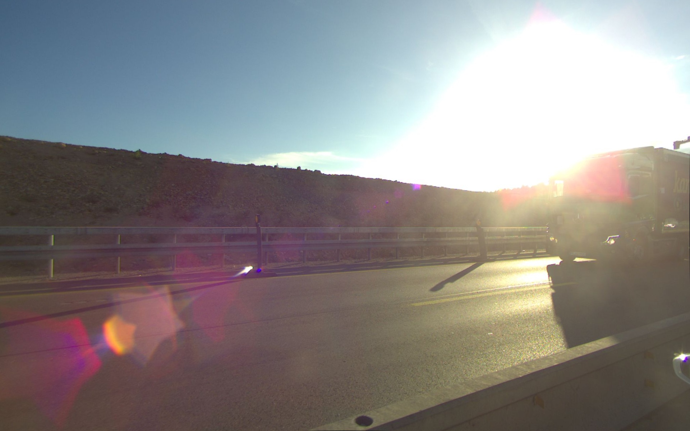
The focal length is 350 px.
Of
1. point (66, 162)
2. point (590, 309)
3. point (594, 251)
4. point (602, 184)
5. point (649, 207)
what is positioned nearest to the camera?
point (590, 309)

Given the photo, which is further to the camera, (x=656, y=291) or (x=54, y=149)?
(x=54, y=149)

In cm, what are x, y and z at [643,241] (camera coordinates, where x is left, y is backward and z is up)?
(-1012, -1210, -76)

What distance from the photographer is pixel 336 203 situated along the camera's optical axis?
68.6 feet

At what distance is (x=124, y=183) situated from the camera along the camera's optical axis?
51.4 ft

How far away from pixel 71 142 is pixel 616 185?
24.3 m

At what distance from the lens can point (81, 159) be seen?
629 inches

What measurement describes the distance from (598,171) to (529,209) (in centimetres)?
1962

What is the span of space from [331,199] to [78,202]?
1213 cm

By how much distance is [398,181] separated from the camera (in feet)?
88.2

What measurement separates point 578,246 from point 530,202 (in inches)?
881

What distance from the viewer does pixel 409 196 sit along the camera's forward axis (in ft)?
82.2

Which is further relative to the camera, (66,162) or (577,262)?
(66,162)

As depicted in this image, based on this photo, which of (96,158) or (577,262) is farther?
(96,158)

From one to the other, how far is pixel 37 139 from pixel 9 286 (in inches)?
526

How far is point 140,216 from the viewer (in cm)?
1407

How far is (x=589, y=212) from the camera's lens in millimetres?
12395

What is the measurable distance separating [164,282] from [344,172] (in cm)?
1832

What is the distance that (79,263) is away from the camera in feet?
35.9

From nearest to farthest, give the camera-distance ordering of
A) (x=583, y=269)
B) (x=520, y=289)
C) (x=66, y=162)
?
(x=520, y=289) < (x=583, y=269) < (x=66, y=162)

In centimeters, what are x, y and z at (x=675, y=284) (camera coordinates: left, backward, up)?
(-759, -820, -147)

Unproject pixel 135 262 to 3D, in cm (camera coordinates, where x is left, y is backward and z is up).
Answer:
(705, -1175, -140)

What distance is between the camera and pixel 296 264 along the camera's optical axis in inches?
408
